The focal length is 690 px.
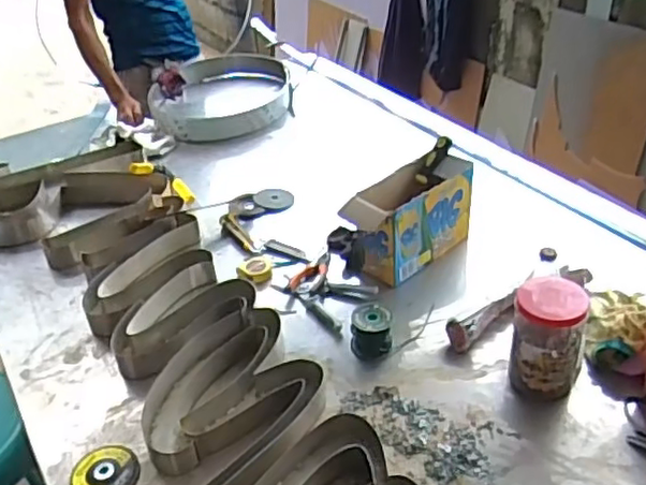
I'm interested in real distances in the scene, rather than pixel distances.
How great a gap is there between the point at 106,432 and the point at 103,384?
115 mm

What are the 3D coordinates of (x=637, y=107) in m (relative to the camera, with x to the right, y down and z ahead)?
(0.946, -0.404, 2.068)

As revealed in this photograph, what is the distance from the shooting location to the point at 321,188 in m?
1.805

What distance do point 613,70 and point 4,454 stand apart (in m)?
1.926

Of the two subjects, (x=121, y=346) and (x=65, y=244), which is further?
(x=65, y=244)

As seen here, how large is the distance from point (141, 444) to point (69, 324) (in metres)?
0.349

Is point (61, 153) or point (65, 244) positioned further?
point (61, 153)

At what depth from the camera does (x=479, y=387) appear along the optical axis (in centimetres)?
112.4

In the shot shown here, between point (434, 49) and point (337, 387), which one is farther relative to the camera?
point (434, 49)

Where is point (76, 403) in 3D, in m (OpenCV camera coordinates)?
(-0.401, 0.263, 1.121)

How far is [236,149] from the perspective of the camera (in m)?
1.881

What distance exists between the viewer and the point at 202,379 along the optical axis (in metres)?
1.140

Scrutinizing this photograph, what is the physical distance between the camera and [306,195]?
5.808 ft

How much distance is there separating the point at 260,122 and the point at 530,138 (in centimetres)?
105.3

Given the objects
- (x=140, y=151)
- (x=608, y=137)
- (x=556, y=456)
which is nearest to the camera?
(x=556, y=456)

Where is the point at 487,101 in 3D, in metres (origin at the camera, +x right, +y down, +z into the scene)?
(0.625, -0.535, 2.612)

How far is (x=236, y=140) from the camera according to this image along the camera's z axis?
1.905 meters

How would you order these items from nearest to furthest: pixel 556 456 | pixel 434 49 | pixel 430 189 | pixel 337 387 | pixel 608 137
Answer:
1. pixel 556 456
2. pixel 337 387
3. pixel 430 189
4. pixel 608 137
5. pixel 434 49

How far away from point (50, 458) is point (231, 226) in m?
0.623

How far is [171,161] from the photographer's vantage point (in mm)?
1828

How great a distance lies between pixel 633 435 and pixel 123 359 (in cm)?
82.5

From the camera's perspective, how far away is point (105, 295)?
4.226 ft

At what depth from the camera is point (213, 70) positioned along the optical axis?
7.279 feet
